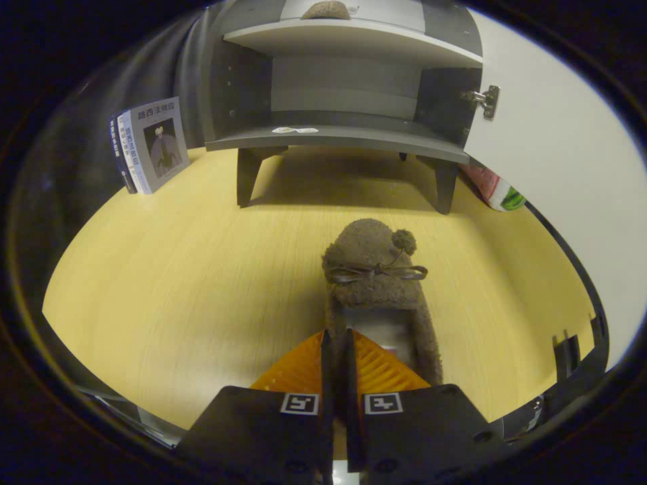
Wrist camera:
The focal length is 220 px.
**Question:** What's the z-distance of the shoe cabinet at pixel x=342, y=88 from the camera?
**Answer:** 36.1 centimeters

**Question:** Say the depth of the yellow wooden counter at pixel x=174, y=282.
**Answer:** 20.8 centimeters

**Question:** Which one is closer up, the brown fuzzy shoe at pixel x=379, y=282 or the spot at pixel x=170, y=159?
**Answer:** the brown fuzzy shoe at pixel x=379, y=282

